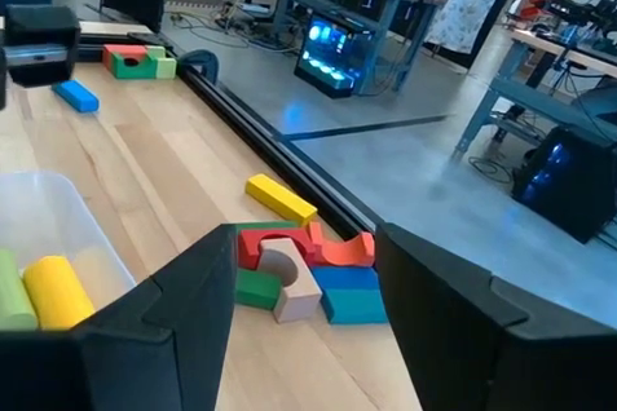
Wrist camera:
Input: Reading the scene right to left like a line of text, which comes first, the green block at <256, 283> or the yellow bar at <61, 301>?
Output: the green block
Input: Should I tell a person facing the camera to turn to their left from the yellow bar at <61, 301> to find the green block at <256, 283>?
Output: yes
